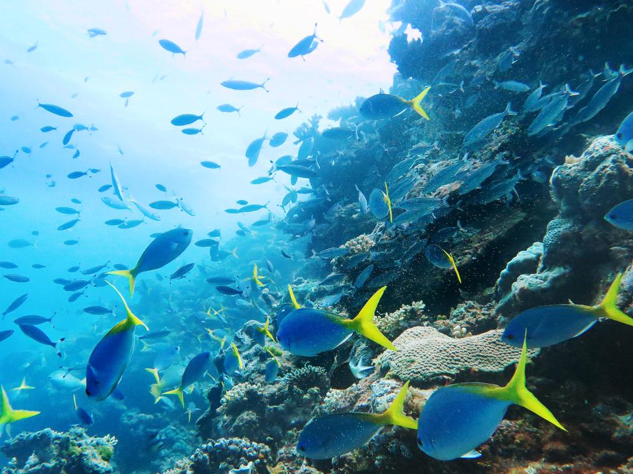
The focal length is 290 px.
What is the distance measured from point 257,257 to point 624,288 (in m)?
19.0

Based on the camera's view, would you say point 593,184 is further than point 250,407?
No

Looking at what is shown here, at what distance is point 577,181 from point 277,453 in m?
5.10

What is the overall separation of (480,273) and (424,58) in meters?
7.54

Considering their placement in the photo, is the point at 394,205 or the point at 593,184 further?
the point at 394,205

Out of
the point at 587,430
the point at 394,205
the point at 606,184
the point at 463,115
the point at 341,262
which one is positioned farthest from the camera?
the point at 463,115

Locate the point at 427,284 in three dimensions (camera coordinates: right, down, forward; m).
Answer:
(1.75, 0.77, 4.74)

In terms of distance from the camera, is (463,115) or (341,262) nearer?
(341,262)

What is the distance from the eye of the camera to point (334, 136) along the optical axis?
26.4 ft

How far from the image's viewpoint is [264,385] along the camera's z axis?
4.87 metres

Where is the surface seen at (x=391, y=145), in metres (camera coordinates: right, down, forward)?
(2.55, -3.21, 10.24)

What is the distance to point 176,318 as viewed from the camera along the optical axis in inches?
636

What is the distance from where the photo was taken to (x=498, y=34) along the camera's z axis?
25.4ft

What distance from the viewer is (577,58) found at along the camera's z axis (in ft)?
21.8

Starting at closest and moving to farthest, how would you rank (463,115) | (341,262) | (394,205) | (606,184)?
(606,184) < (394,205) < (341,262) < (463,115)

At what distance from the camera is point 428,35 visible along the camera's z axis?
29.5ft

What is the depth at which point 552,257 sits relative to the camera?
3.22 metres

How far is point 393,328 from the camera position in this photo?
13.4 feet

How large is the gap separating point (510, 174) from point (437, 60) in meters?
5.40

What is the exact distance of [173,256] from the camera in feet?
9.43

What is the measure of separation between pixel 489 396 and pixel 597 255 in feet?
8.37

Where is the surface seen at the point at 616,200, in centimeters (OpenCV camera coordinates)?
(305, -37, 316)

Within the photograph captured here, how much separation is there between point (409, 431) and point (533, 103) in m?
5.60
